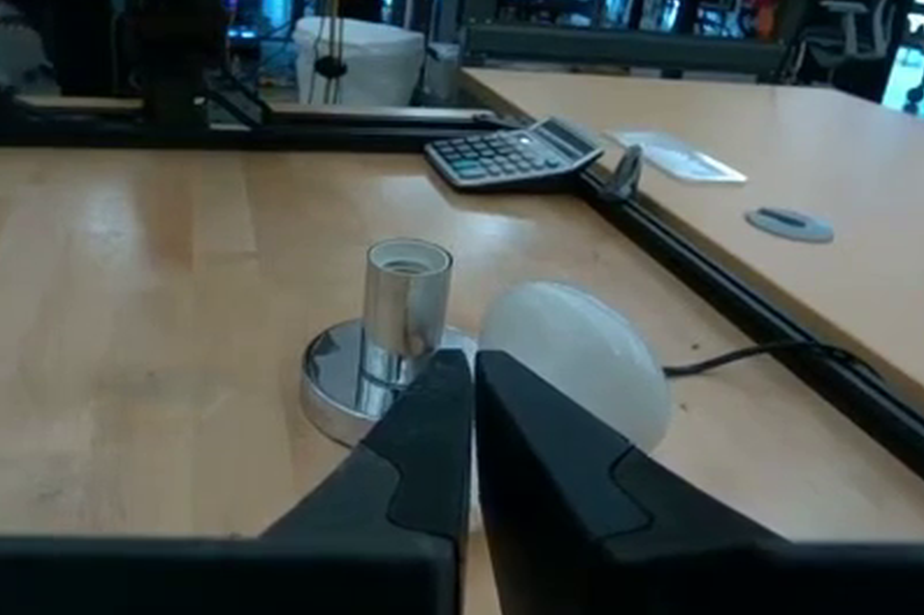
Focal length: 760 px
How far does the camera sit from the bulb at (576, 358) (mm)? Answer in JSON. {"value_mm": 305}
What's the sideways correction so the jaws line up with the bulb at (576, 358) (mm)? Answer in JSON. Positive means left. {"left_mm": -62}
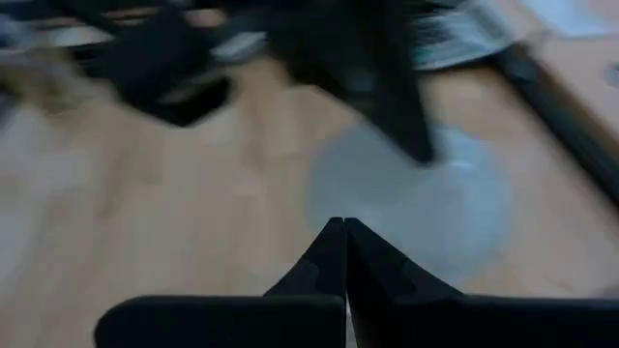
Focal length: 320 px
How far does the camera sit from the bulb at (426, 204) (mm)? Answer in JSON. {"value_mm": 327}
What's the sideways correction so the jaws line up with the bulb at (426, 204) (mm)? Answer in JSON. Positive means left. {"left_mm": -106}
